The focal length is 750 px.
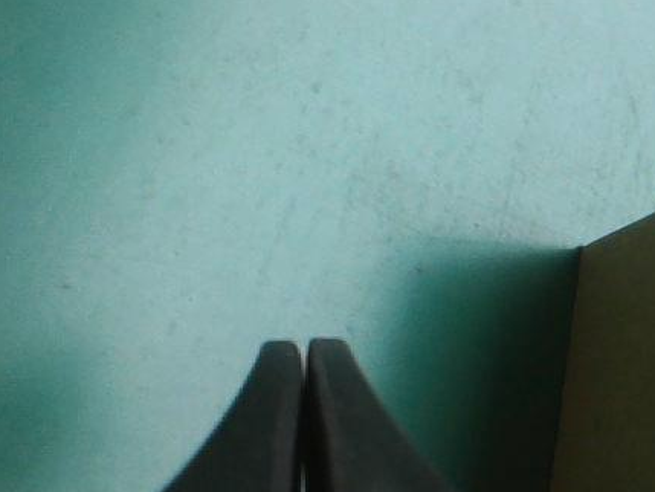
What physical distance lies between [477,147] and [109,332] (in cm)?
17.6

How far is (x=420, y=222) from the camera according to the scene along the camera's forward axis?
31.0 cm

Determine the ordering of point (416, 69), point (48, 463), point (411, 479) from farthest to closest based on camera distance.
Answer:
point (416, 69) > point (48, 463) > point (411, 479)

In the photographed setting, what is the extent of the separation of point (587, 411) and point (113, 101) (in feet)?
0.701

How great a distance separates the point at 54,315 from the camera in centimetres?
23.9

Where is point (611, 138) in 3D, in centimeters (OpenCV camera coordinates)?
(13.8, -5.3, 37.0)

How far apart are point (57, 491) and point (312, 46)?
184 millimetres

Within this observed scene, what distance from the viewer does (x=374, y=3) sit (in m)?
0.317

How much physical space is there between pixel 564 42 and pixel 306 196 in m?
0.166

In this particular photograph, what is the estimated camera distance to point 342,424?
91mm

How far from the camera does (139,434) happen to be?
9.68 inches

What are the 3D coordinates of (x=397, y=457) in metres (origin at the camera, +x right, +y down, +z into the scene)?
(0.008, 0.023, 0.085)

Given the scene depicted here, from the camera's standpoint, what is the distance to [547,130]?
0.352 m

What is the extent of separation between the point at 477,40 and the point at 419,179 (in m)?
0.077

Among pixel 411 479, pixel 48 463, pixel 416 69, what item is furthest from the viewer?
pixel 416 69

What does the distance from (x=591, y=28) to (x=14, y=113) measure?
0.277 m

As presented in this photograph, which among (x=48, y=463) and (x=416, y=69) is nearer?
(x=48, y=463)

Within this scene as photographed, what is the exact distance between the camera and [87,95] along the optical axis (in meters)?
0.254

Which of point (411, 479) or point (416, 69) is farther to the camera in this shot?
point (416, 69)

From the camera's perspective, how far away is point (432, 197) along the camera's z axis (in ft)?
1.033

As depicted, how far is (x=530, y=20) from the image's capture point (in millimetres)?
358

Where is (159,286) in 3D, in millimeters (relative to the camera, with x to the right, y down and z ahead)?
(-57, 14, 256)

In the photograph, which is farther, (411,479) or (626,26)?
(626,26)
